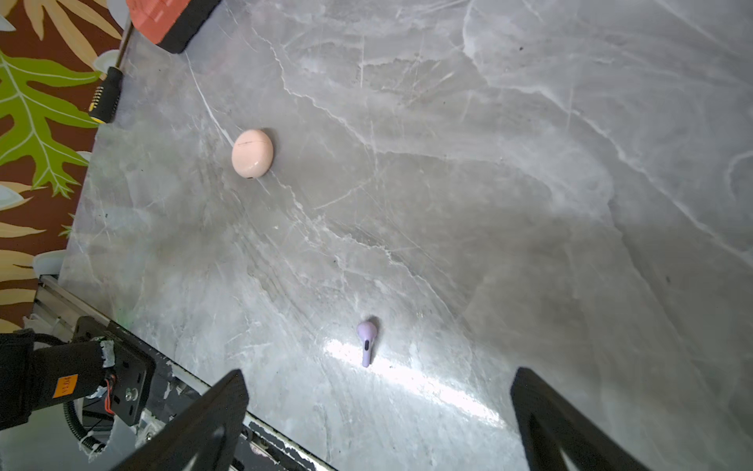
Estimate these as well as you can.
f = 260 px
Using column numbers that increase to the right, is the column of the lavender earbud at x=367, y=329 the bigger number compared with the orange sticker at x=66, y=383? yes
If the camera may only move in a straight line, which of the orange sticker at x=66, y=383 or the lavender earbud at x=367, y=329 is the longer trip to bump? the orange sticker
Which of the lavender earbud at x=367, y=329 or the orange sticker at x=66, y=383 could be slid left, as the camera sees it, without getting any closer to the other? the orange sticker
